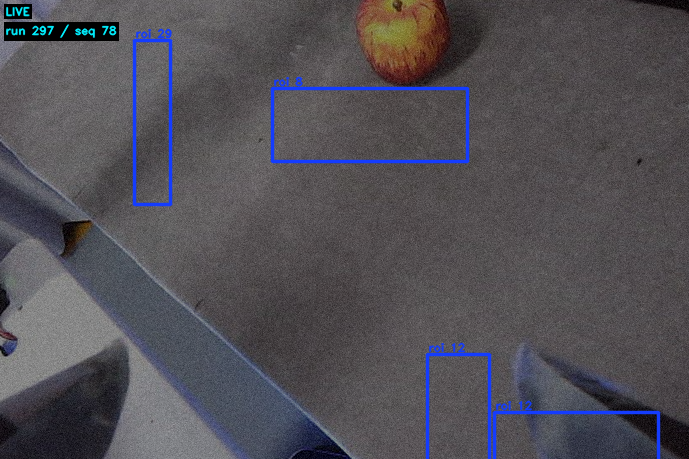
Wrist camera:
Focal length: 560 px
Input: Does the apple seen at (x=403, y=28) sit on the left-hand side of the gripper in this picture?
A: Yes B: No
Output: B
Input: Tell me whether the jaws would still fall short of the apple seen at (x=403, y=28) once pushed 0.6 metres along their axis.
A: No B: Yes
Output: A
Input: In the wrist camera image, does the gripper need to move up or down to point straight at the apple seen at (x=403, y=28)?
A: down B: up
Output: B
